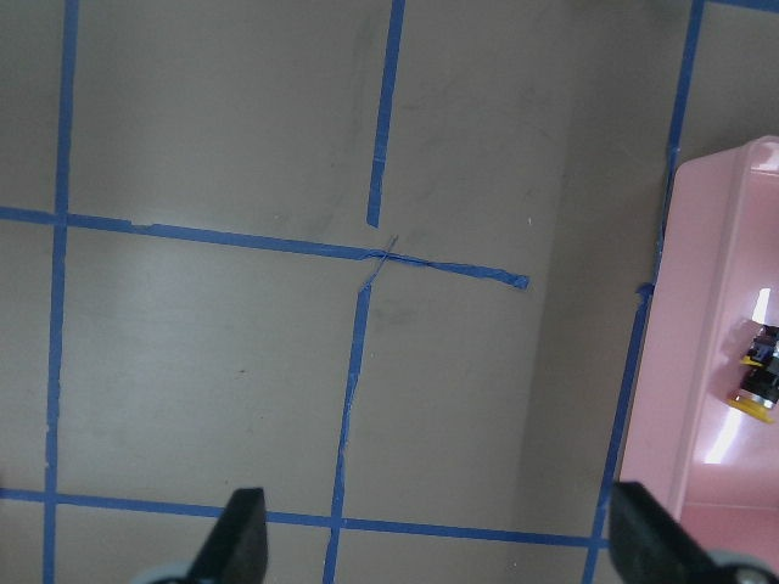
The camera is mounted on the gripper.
What's the z-distance of the pink bin @ (704,456) from the camera?
1. 141 cm
2. 235 cm
3. 84 cm
4. 51 cm

4

